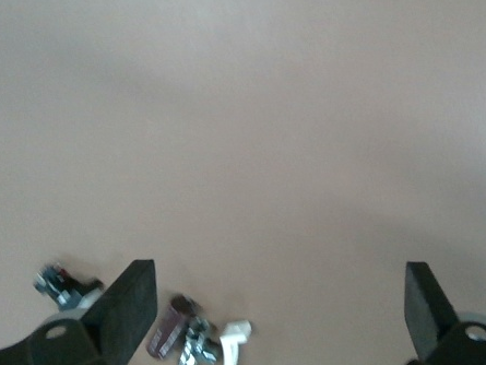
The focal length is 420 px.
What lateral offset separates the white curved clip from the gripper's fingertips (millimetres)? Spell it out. Left: sixty-four millimetres
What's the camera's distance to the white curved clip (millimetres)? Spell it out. Four hundred forty-one millimetres
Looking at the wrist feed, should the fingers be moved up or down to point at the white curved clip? Down
